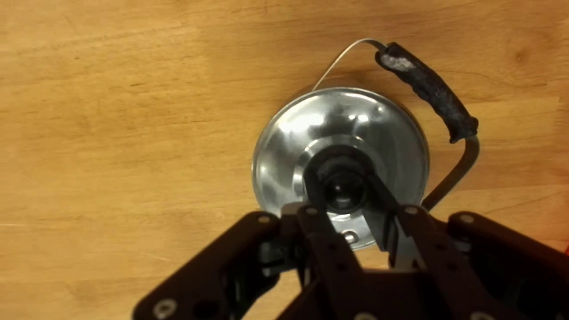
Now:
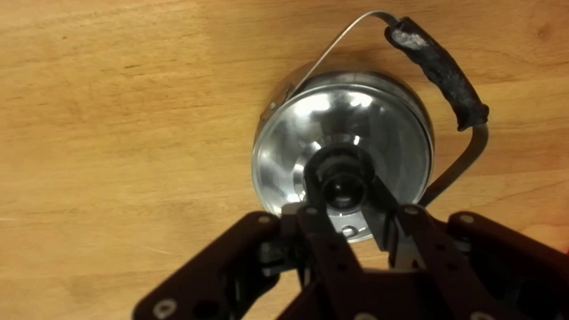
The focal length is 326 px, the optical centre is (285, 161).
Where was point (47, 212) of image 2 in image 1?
[55, 218]
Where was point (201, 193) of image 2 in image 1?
[199, 202]
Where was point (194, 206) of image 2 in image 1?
[193, 215]
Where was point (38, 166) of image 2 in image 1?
[48, 175]
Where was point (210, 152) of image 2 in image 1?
[208, 164]
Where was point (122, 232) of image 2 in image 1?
[124, 239]
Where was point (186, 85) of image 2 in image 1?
[186, 102]
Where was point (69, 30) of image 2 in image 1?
[81, 52]
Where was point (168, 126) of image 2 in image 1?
[170, 140]
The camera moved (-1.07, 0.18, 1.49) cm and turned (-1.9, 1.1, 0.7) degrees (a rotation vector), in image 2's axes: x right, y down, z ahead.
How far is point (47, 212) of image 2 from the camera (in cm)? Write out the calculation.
In image 1: (55, 218)
Lens distortion: small
With the camera's turn undone = (55, 218) rotated by (1.9, -1.1, -0.7) degrees = (47, 210)
Shift in y = 210 − 212 = -2 px, too small to triangulate
Depth by eye ≈ 29.1 cm
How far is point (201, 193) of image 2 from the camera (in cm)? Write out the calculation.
In image 1: (199, 202)
Lens distortion: small
With the camera's turn undone = (199, 202) rotated by (1.9, -1.1, -0.7) degrees = (193, 192)
Shift in x = 193 − 201 = -8 px, too small to triangulate
Depth by eye ≈ 27.9 cm
